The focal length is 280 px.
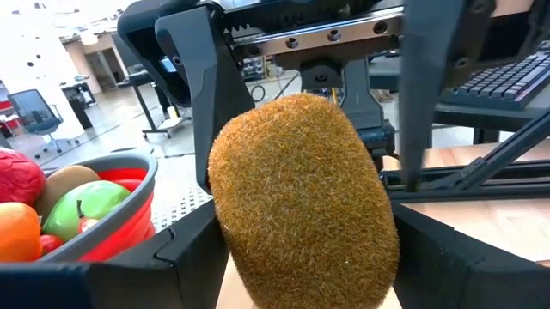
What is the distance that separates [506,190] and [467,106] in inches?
9.11

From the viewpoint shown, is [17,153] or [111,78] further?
[111,78]

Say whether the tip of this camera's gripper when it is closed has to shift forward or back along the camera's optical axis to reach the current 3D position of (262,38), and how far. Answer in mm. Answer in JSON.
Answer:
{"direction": "forward", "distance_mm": 28}

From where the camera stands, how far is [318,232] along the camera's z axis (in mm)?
70

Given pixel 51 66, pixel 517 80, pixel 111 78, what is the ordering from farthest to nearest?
pixel 111 78
pixel 51 66
pixel 517 80

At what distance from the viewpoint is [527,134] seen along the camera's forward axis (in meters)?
0.364

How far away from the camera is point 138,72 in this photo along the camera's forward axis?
356.7 cm

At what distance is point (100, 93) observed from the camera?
17.283 ft

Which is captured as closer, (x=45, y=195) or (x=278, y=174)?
(x=278, y=174)

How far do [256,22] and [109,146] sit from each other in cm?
458.3

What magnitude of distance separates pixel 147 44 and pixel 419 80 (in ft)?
0.437

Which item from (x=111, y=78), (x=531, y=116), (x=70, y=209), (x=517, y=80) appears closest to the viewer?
(x=70, y=209)

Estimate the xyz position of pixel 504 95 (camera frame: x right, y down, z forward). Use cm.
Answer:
(42.1, -11.4, 51.1)

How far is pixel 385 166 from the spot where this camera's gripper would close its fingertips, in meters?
0.450

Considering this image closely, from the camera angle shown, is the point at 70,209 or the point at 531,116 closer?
the point at 70,209

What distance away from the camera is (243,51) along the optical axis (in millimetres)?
141

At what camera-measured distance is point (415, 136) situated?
0.283 ft

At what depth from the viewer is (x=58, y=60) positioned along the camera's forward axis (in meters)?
4.525

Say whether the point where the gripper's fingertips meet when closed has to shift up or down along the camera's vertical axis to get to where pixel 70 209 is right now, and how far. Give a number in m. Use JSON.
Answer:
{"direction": "down", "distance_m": 0.024}

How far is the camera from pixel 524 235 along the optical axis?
13.56 inches

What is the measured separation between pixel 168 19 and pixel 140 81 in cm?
395.7

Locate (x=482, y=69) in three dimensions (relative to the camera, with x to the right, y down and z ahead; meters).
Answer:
(0.097, -0.042, 0.130)

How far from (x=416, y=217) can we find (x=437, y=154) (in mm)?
543

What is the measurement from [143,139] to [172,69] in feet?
13.894

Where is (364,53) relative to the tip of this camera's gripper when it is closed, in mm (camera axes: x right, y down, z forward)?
(34, -72, 31)

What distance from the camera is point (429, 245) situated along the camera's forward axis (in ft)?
0.233

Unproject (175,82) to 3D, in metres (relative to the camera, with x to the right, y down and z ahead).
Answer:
(-0.061, -0.045, 0.166)
